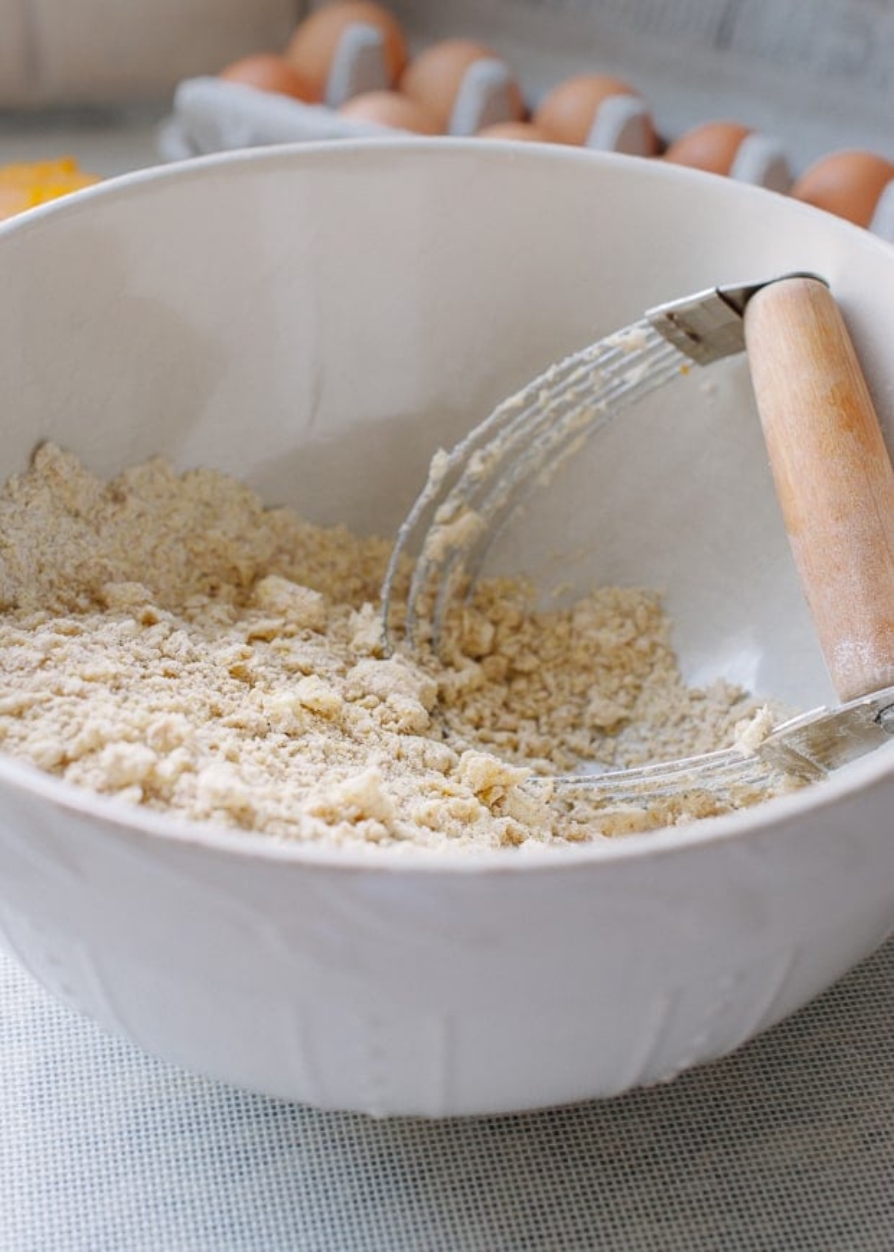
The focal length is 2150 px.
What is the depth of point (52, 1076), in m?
0.54
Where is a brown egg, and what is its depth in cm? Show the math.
Position in the image: (447, 78)
Edges: (403, 75), (518, 88)
Size in pixels = √((518 - 403)² + (88 - 75)²) = 116 px
Actual size ≈ 4.4 cm
Depth = focal length · actual size / size in pixels = 2150 · 4.4 / 116 = 81.6 cm
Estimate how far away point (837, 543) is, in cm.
55.5
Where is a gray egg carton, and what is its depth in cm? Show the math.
Position in the image: (358, 75)
Edges: (176, 106), (756, 153)
Size in pixels = √((756 - 176)² + (153 - 106)²) = 582 px
Actual size ≈ 20.9 cm
Depth = focal length · actual size / size in pixels = 2150 · 20.9 / 582 = 77.2 cm
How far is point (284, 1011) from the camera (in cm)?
47.1
